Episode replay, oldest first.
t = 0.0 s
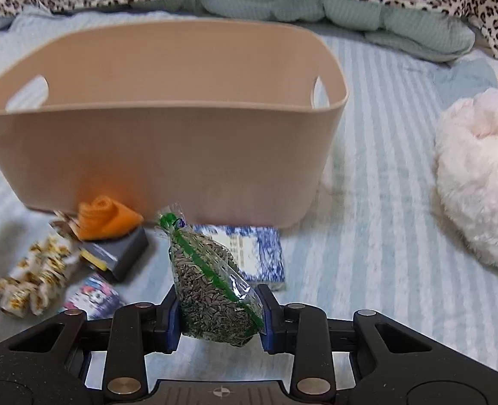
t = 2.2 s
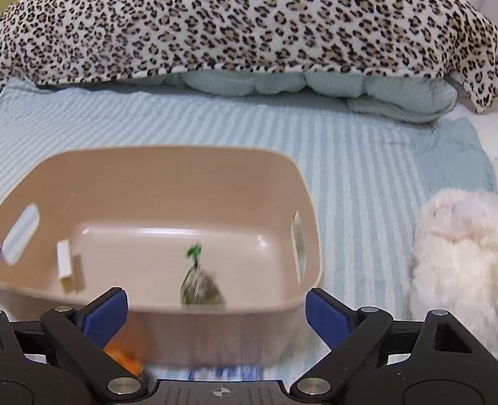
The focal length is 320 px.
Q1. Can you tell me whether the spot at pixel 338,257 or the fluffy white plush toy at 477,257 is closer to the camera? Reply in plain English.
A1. The nearer one is the fluffy white plush toy at 477,257.

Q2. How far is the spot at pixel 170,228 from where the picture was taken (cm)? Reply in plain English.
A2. About 39.5 cm from the camera.

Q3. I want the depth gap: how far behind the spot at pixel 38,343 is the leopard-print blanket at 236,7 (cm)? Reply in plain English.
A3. About 51.9 cm further away.

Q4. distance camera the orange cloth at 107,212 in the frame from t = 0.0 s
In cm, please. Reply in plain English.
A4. About 20.0 cm from the camera.

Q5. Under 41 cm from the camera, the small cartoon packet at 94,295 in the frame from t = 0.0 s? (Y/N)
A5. Y

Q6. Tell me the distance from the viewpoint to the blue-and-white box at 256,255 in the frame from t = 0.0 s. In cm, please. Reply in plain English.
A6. The camera is 22.2 cm from the blue-and-white box at 256,255 in the frame from t = 0.0 s.

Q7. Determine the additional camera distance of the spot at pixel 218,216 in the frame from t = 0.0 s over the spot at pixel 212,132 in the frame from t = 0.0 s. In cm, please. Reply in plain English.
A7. The spot at pixel 218,216 in the frame from t = 0.0 s is farther by 5.8 cm.

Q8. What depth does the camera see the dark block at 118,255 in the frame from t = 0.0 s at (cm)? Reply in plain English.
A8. Roughly 20.4 cm from the viewpoint.

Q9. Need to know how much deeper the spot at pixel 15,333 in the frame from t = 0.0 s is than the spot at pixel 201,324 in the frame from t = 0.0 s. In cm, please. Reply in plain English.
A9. I'd say 6.6 cm.

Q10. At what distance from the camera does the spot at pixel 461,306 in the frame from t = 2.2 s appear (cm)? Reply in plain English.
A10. Approximately 24.2 cm.

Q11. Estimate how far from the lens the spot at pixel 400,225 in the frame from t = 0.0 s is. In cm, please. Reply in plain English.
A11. About 27.4 cm.

